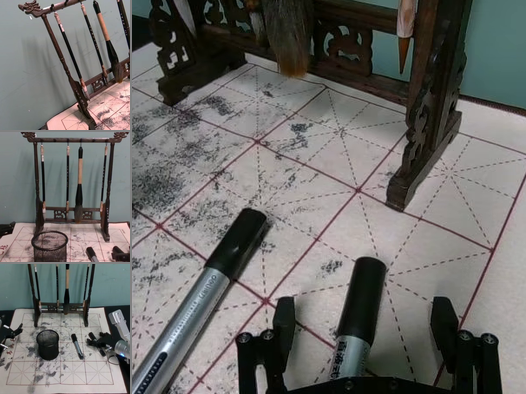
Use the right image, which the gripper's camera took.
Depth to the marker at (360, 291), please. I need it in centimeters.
18.0 centimeters
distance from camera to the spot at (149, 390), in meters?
0.161 meters
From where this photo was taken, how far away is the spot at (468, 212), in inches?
8.8 inches
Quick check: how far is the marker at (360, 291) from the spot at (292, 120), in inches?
7.1 inches
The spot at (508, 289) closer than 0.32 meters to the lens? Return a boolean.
true
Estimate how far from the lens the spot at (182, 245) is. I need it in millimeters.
229 millimeters
